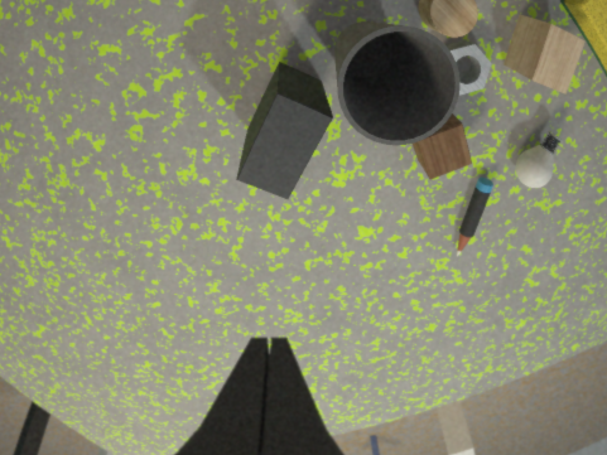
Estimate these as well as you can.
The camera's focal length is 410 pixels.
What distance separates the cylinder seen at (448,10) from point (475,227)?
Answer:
Around 21.5 cm.
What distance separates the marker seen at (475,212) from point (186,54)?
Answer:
Around 29.8 cm.
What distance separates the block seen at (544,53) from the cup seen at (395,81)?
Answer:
Around 12.0 cm.
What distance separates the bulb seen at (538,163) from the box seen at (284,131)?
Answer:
Around 23.9 cm.
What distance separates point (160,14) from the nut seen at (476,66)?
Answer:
Around 25.3 cm.
